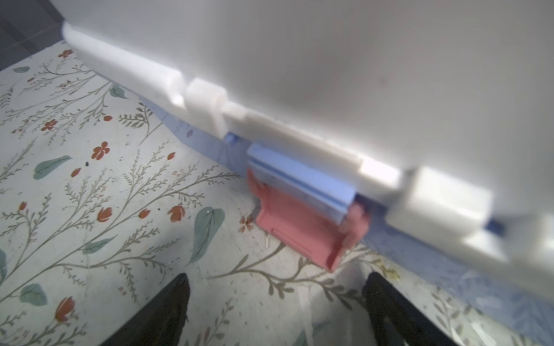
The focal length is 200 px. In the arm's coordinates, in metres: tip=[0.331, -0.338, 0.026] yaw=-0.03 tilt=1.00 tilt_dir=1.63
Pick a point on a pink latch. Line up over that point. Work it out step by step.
Pink latch: at (324, 251)
Spot straight below the gripper: (279, 286)
Offset right in the image ≈ 0.025 m
Offset up in the image ≈ 0.014 m
Image right, in the arm's axes = (cos(yaw), sin(yaw)) = (cos(-0.03), sin(-0.03)) = (1.000, -0.030)
Image up, in the arm's axes = (-sin(yaw), cos(yaw)) = (0.030, 1.000)
Move = offset right * image right + offset up * image up = 0.025 * (1.000, -0.030) + 0.014 * (0.030, 1.000) = (0.025, 0.013) m
Target = tip + move = (0.331, -0.338) + (0.025, 0.013) = (0.356, -0.325) m
Distance to move = sqrt(0.025^2 + 0.013^2) = 0.028 m
Already lined up (within 0.02 m)? 0.028 >= 0.02, so no
